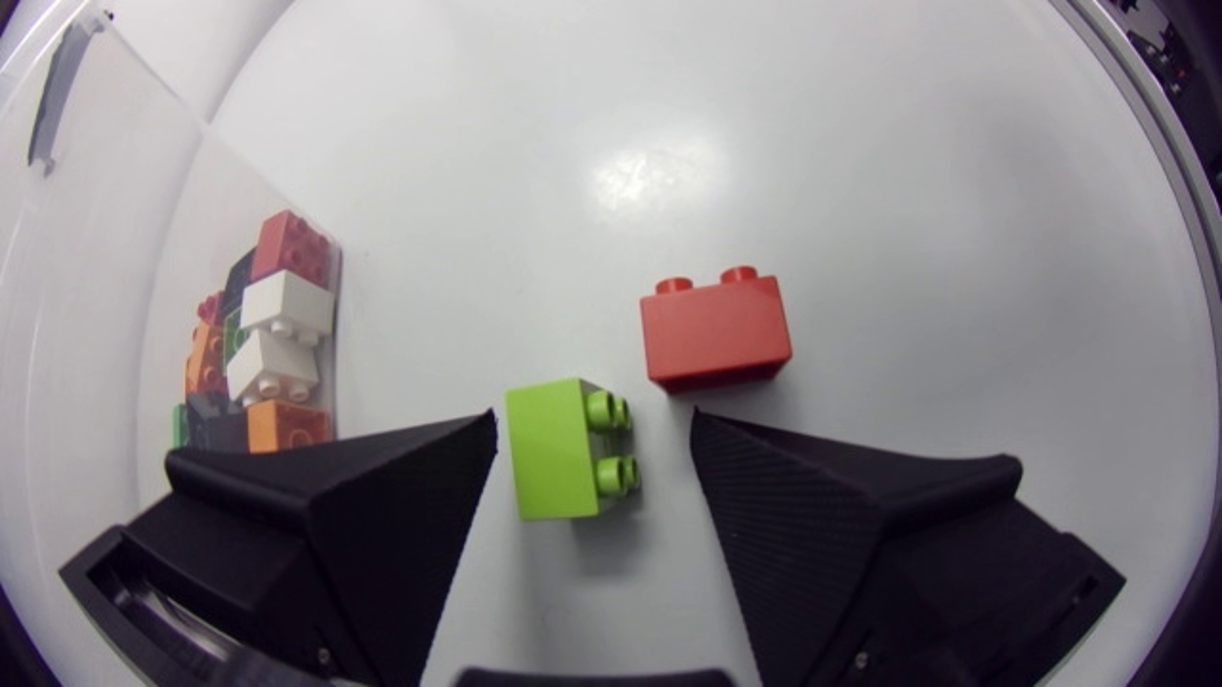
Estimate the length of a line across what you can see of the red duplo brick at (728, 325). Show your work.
Physical span ≈ 3.1 cm
Edges: (645, 340), (786, 316)
Span in pixels = √((786 − 645)² + (340 − 316)²) = 143 px
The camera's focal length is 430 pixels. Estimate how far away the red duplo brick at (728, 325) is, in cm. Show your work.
Distance = focal length × physical span ÷ span in pixels = 430 × 3.1 ÷ 143 = 9.3 cm
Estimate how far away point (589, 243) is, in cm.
13.8
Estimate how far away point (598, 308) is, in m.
0.131
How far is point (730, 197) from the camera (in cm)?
12.9
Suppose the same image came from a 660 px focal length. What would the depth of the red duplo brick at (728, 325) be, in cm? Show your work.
Distance = focal length × physical span ÷ span in pixels = 660 × 3.1 ÷ 143 = 14.3 cm
